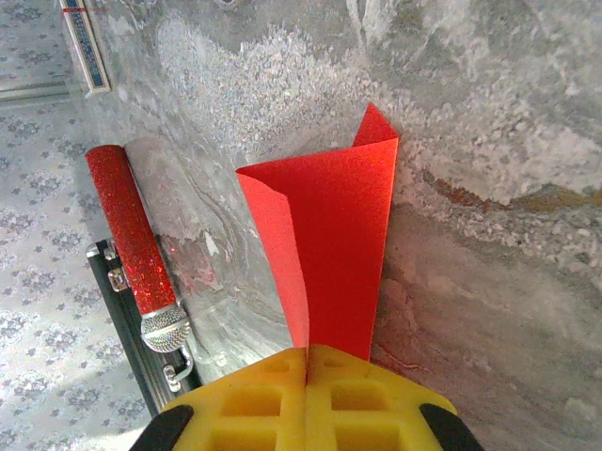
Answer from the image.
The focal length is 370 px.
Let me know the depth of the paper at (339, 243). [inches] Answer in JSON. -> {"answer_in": 4.2}
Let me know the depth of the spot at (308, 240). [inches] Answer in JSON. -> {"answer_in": 4.2}
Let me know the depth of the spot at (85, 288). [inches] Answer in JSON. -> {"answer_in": 27.4}
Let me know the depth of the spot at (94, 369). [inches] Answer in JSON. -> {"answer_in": 26.7}
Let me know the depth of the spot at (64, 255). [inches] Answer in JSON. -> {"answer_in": 27.1}
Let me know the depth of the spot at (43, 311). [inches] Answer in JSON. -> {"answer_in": 25.9}
